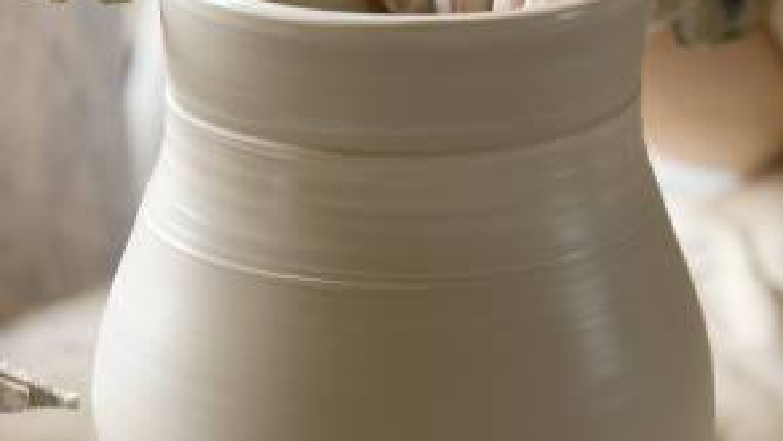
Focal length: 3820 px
### What depth would a depth sensor at the camera report for the spot at pixel (x=623, y=89) (centimetres)? No need to be exact. Say it as you would aloud.
Ninety centimetres.

### The clay vase at pixel (x=383, y=412) and the pot rim at pixel (x=367, y=22): distance (centimetres)? No need to be exact. Say it as you would aloud.
Nine centimetres.

### From the pot neck at pixel (x=380, y=52), how far is the spot at pixel (x=661, y=356) (centimetres)? No need to be exact. Say it as you would aloud.
Eleven centimetres.

### Does the gap between the lens and the pot rim at pixel (x=367, y=22) exceed 200 centimetres? (Y/N)
N.

